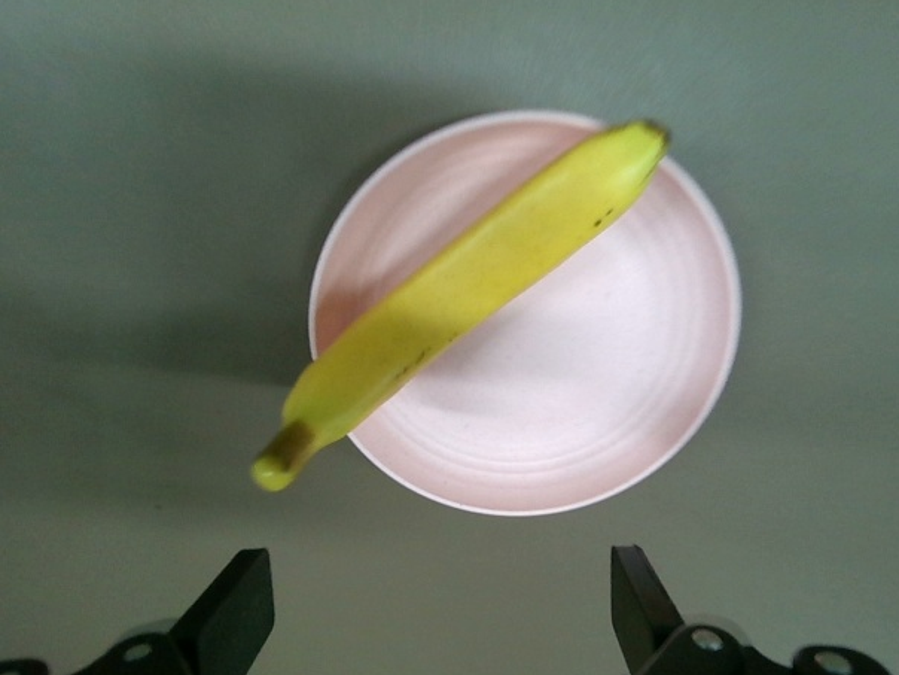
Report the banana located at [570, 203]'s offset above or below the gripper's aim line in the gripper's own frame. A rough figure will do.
It's 11cm up.
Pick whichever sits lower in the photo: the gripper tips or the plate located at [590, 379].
In the photo, the gripper tips appear lower than the plate located at [590, 379].
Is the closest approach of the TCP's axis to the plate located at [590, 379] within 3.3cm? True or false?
False.
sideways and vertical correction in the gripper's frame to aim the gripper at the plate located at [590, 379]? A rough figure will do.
You'd move 7cm right and 3cm up.
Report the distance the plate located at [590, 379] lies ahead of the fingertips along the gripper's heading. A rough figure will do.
13cm ahead.
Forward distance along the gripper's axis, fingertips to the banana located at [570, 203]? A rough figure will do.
7cm ahead.
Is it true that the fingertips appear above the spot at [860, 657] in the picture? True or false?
True.
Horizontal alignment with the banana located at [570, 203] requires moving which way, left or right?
I'd say right.
